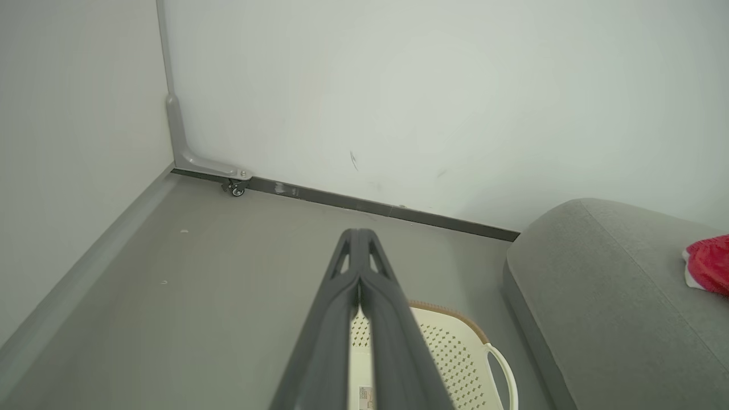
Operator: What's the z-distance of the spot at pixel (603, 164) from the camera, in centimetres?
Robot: 83.1 centimetres
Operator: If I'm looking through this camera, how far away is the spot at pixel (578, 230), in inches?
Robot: 22.3 inches
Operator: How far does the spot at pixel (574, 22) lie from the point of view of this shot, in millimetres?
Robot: 610 millimetres
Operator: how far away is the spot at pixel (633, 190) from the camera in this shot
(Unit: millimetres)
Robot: 885 millimetres
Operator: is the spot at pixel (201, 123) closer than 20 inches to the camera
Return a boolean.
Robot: false
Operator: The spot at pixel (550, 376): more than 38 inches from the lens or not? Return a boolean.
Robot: false
